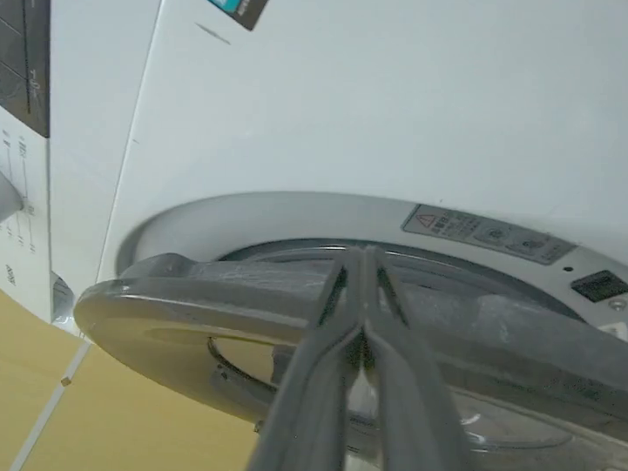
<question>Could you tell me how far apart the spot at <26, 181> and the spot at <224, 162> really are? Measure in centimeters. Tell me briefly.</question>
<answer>Close to 17.2 cm.</answer>
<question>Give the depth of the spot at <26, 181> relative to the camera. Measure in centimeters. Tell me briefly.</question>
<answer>The spot at <26, 181> sits about 30.0 cm away.</answer>
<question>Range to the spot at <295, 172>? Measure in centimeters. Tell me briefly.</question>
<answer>Approximately 20.1 cm.</answer>
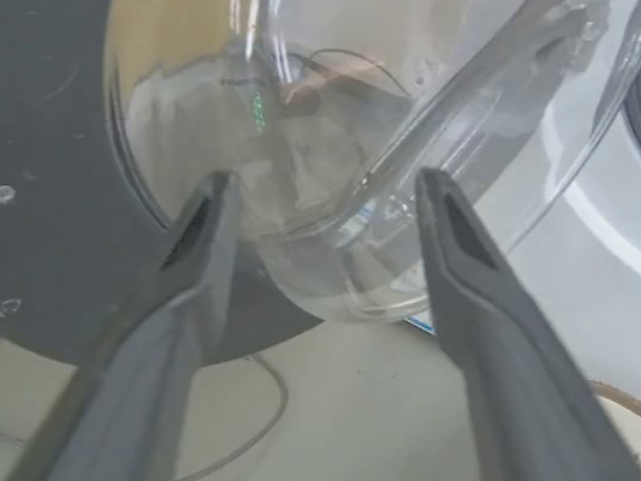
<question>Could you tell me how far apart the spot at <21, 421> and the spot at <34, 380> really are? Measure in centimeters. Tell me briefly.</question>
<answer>Close to 5.3 cm.</answer>
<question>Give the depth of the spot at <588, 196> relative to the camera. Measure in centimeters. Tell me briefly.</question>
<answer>The spot at <588, 196> sits about 55.7 cm away.</answer>
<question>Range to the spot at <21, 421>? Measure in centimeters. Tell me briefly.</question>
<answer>Approximately 63.6 cm.</answer>
